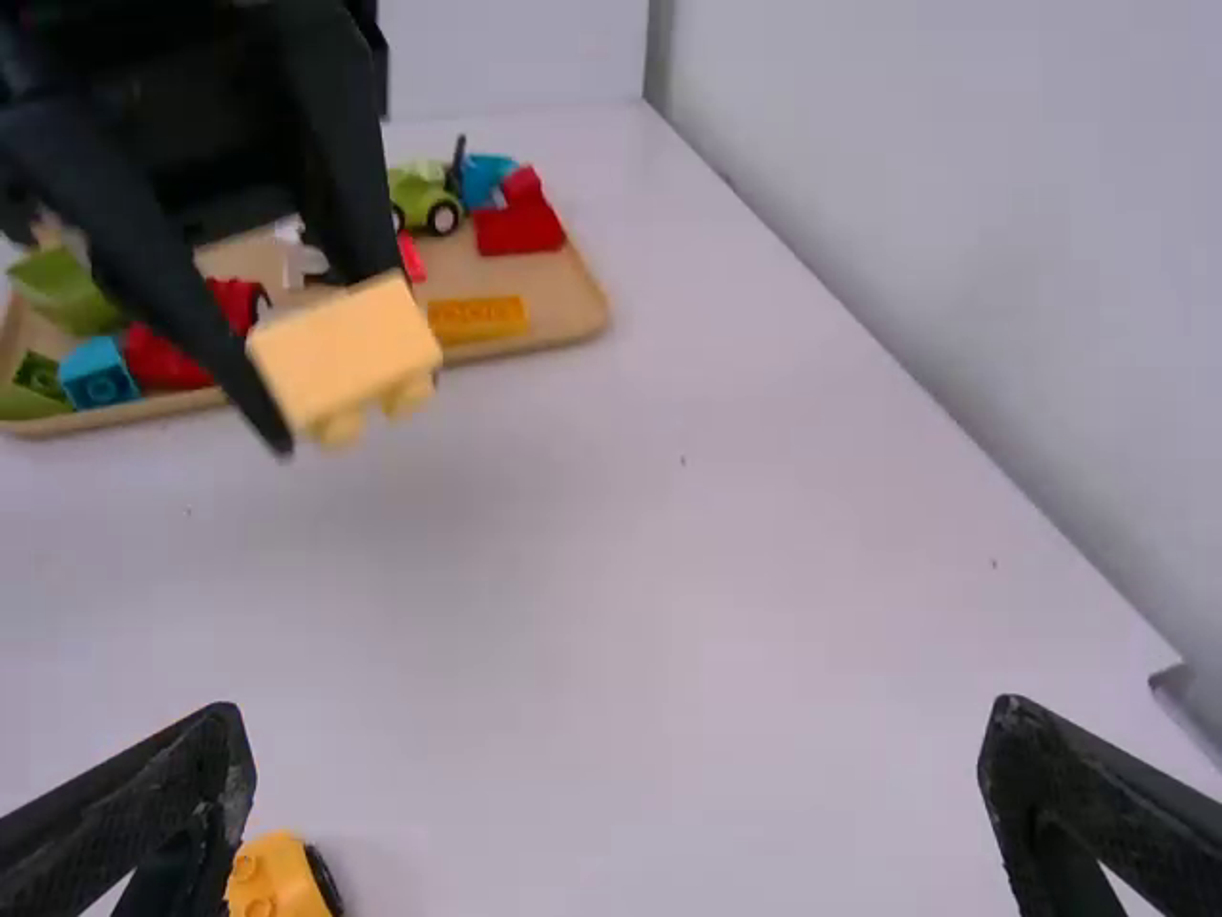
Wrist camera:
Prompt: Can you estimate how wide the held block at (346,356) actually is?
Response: 1in

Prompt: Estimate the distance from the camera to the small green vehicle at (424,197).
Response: 22in

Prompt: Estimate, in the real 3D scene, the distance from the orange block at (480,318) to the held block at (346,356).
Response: 13in

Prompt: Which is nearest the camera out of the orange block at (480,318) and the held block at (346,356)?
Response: the held block

